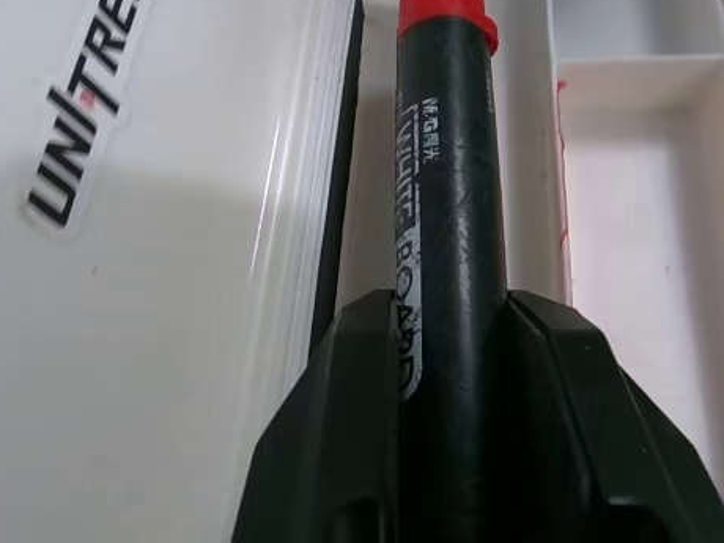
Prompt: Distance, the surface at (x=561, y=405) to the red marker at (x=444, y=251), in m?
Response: 0.035 metres

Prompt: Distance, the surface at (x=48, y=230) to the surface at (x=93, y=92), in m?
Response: 0.025 metres

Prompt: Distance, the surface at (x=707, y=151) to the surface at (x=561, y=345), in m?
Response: 0.101 metres

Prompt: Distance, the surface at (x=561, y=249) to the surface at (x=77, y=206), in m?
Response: 0.090 metres

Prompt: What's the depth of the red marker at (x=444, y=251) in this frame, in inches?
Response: 3.7 inches

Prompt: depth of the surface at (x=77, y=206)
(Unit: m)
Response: 0.100 metres

